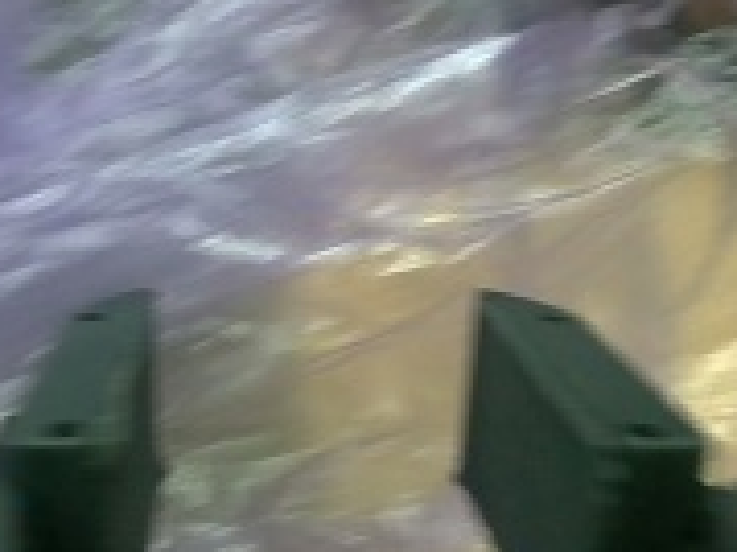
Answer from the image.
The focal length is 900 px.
Are the camera and the spot at pixel column 697, row 516 separated by more than 200 millimetres? -> No
Answer this for the image: the spot at pixel column 524, row 529 closer to the camera than the spot at pixel column 335, row 35? -> Yes
I'm trying to figure out if the spot at pixel column 84, row 389 or the spot at pixel column 434, row 10 is closer to the camera. Which? -> The spot at pixel column 84, row 389
Camera distance of the spot at pixel column 343, row 6 (mm)? Roughly is fine. Say it as you would aloud. -> One hundred ninety-nine millimetres
Camera-to-spot at pixel column 471, row 22 range (mm)? Roughly is fine. Say it as you would aloud. -> Two hundred four millimetres
